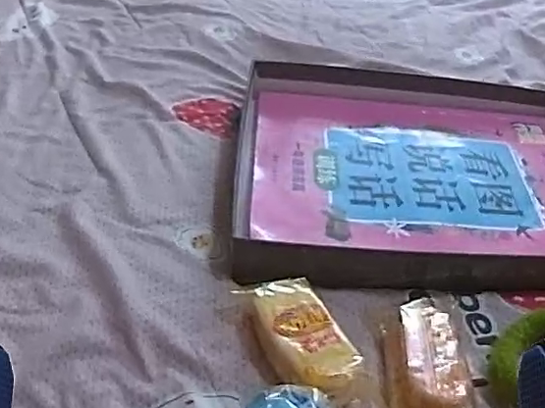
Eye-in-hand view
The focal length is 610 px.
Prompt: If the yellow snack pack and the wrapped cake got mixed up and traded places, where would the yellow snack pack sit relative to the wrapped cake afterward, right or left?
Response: Right

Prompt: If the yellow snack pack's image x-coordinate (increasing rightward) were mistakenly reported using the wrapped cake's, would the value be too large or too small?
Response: Too large

